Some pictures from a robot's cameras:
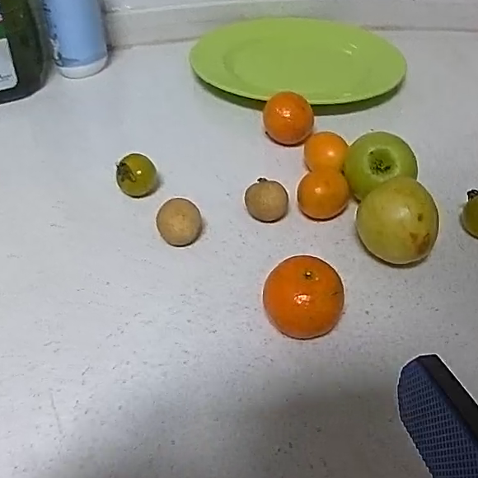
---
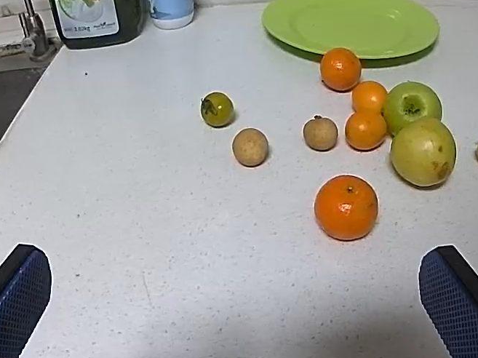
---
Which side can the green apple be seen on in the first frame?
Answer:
right
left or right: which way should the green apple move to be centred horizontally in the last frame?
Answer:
left
